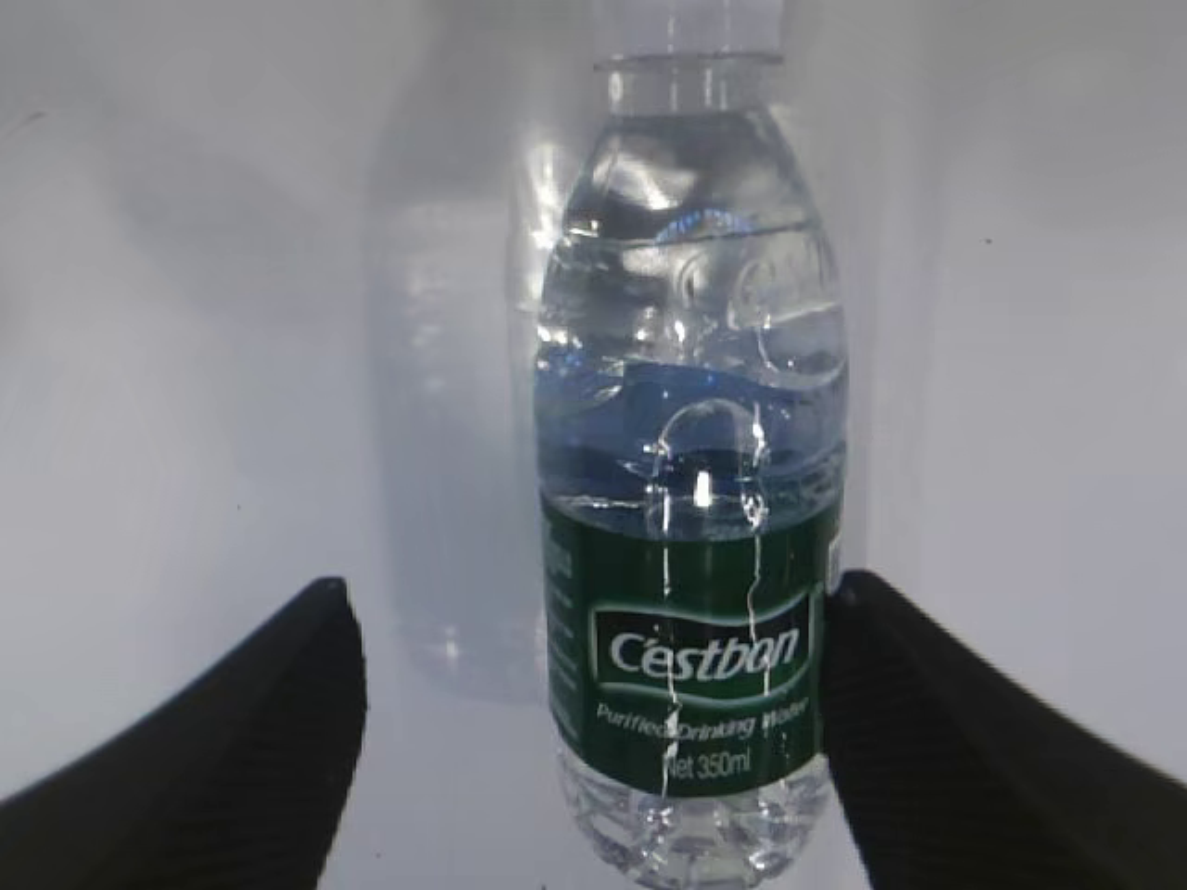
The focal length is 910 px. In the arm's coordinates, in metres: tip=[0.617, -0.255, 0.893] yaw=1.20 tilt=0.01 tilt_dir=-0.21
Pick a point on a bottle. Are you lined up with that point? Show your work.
Bottle: pixel (687, 555)
Going straight down, the gripper lands at: (585, 459)
Gap right in the picture ≈ 0.018 m
Gap up in the picture ≈ -0.016 m
Picture right, in the arm's axes = (cos(yaw), sin(yaw)) = (cos(1.20), sin(1.20)) = (0.362, 0.932)
Picture up, in the arm's axes = (-sin(yaw), cos(yaw)) = (-0.932, 0.362)
Move = gap right × picture right + gap up × picture up = 0.018 × (0.362, 0.932) + (-0.016) × (-0.932, 0.362) = (0.021, 0.011) m
Goal = tip + move = (0.617, -0.255) + (0.021, 0.011) = (0.638, -0.244) m
Distance to move = √(0.021² + 0.011²) = 0.024 m
Lined up (within 0.02 m)? 0.024 ≥ 0.02, so no
